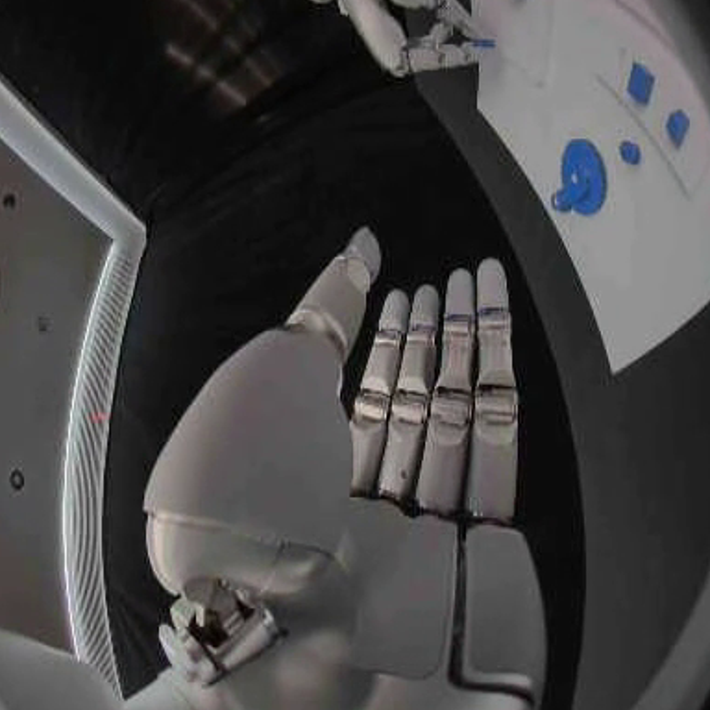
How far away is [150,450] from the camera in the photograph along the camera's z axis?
0.88 meters

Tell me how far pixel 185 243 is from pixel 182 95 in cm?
66.4

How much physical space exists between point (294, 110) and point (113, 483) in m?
1.90

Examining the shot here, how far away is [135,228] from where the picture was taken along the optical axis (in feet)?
3.73

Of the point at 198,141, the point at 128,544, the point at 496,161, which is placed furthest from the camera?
the point at 198,141

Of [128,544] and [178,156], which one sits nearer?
[128,544]

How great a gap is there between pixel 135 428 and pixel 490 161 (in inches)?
59.82

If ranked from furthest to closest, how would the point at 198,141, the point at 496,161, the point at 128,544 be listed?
the point at 198,141, the point at 128,544, the point at 496,161

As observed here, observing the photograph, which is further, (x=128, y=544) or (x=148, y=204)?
(x=148, y=204)

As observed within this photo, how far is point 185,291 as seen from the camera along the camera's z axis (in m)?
1.04

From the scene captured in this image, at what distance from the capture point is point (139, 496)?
0.83m

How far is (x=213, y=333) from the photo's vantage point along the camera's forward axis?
933mm

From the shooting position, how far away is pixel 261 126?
3.653ft

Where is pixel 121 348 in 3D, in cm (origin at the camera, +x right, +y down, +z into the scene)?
(-133.9, -2.5, 104.8)

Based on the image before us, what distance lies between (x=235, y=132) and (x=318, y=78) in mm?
531

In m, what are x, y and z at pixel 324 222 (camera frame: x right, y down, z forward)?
(-0.109, -0.400, 0.894)

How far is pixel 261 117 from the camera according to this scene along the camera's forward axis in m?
1.10

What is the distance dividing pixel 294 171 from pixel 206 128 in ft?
2.14

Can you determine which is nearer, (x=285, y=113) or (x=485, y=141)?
(x=485, y=141)

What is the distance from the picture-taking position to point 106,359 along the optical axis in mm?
942

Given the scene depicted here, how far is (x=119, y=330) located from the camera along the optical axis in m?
1.03

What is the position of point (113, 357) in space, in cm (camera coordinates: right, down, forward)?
(-133.2, 1.9, 98.6)

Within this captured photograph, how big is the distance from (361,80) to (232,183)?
806 millimetres
